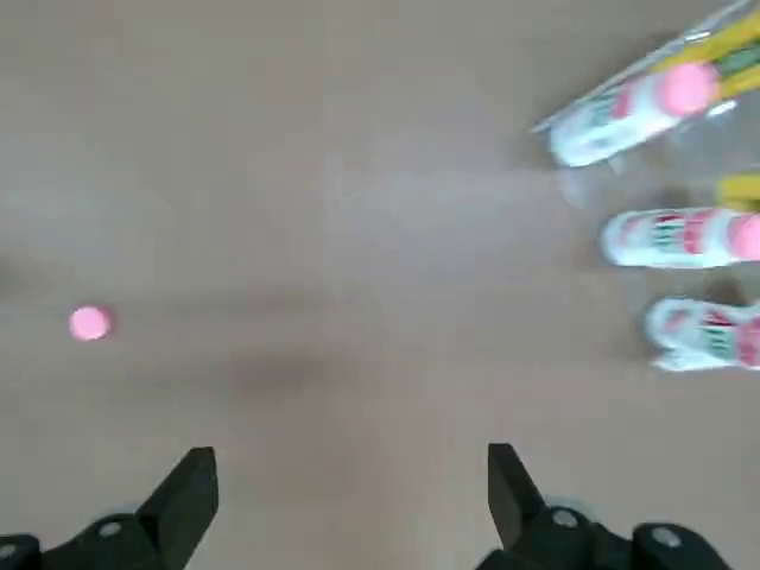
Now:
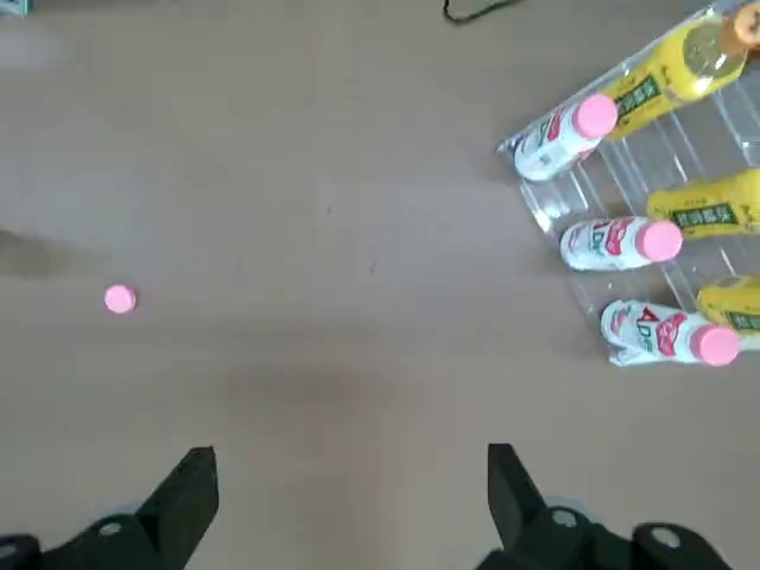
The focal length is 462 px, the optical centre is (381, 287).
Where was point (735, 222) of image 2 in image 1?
out of view
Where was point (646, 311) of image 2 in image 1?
[713, 313]
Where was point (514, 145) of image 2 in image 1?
[549, 127]
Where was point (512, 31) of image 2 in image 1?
out of view
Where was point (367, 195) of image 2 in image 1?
[384, 188]
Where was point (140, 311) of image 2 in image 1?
[116, 334]
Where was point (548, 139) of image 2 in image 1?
[609, 118]
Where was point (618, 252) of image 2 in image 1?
[696, 249]
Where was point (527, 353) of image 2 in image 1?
[569, 360]
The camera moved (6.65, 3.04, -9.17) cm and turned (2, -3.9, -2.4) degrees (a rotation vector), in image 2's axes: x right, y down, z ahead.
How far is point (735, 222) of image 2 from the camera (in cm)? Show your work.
Same point in image 1: out of view, so can't triangulate
Estimated depth ≈ 42.2 cm
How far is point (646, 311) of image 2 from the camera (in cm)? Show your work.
Same point in image 1: (713, 313)
Lens distortion: small
Without the rotation = (713, 313) rotated by (-2, 3.9, 2.4) degrees = (763, 346)
Disparity in x = 763 - 646 = 117 px
Pixels from centre = 763 - 381 = 382 px
Depth = (focal length · move right - pixels from centre · move ahead) / disparity = (462 · 6.65 - 382 · (-9.17)) / 117 = (3072.3 - (-3502.94)) / 117 = 6575.24 / 117 = 56.2 cm
